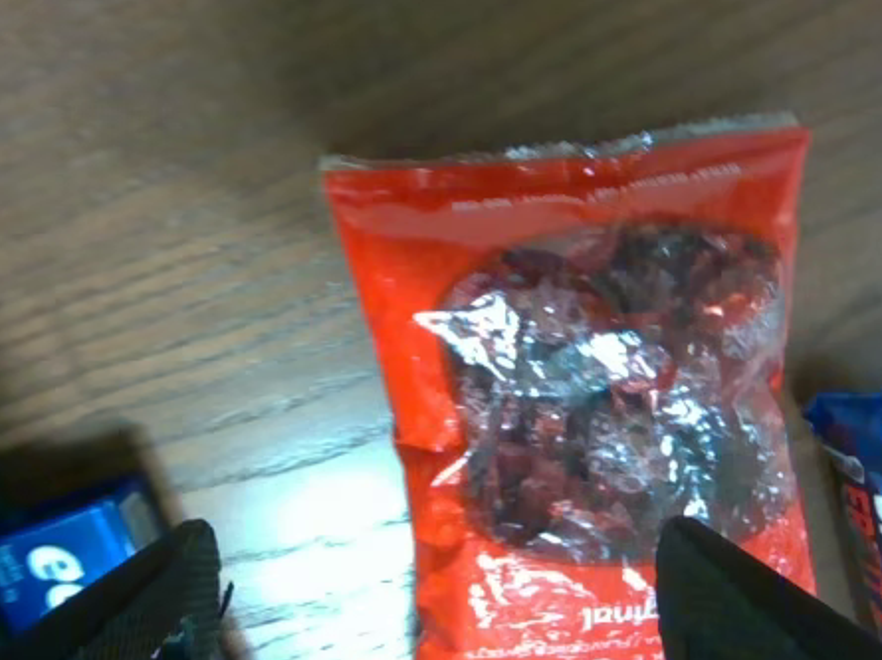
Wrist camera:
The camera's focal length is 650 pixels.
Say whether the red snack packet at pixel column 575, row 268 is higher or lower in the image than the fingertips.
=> The red snack packet at pixel column 575, row 268 is higher in the image.
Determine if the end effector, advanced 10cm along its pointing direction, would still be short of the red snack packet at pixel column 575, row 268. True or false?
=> False.
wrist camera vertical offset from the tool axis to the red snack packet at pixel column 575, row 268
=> A correction of 2.6cm up.
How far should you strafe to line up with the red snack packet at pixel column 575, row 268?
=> Looks like 3.1cm right.
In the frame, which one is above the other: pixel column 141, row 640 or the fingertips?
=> The fingertips appear above pixel column 141, row 640 in the frame.
